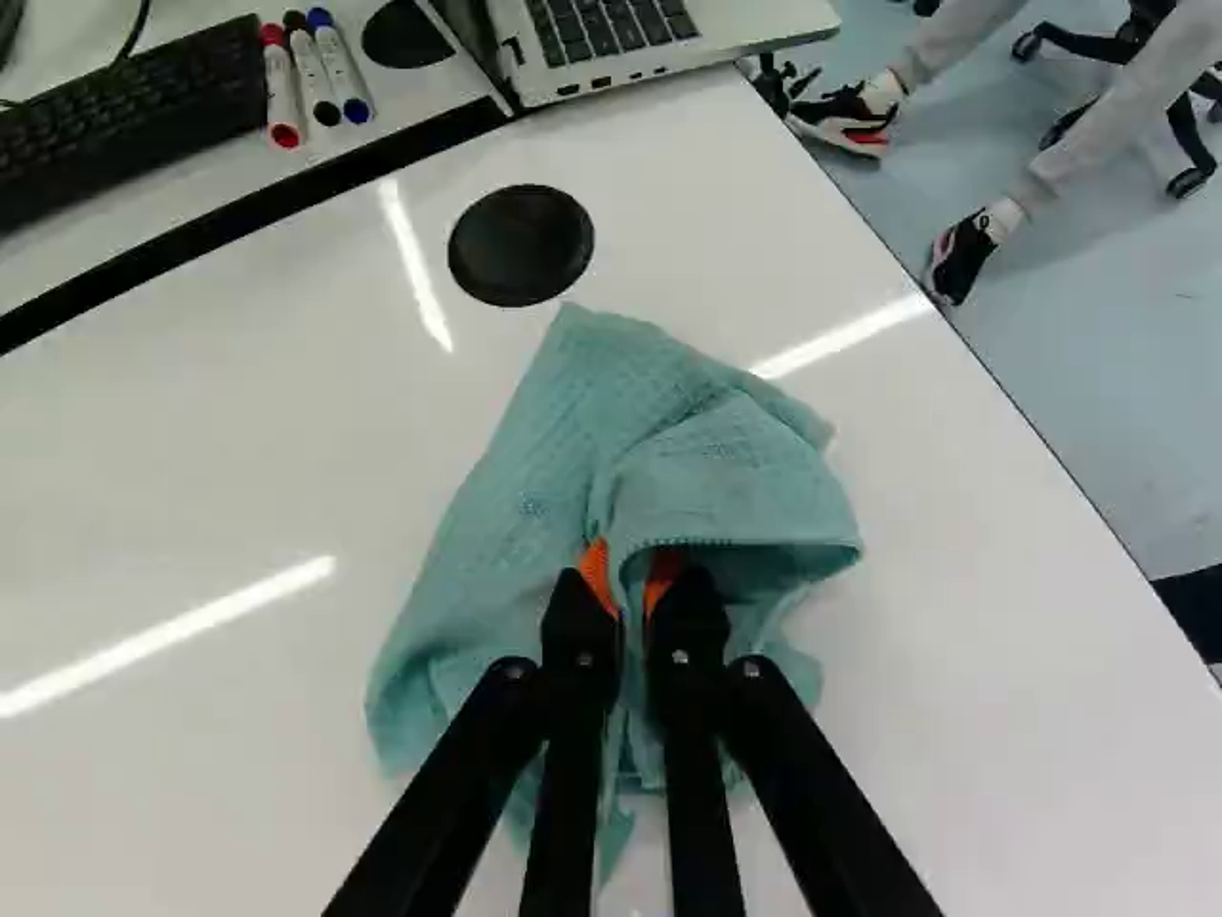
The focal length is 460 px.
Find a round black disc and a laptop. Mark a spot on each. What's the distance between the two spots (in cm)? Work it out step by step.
Round black disc: pixel (518, 245), depth ≈ 27.7 cm
Laptop: pixel (613, 35), depth ≈ 30.1 cm
Gap across the image ≈ 16.6 cm
Depth gap = 30.1 − 27.7 = 2.4 cm
Straight-line distance = √(gap across the image² + depth gap²) = √(16.6² + 2.4²) = 16.8 cm
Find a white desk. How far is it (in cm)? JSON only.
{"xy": [182, 516], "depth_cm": 23.7}
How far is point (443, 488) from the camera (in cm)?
23.6
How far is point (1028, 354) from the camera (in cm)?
110.1
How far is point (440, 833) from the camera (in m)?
0.088
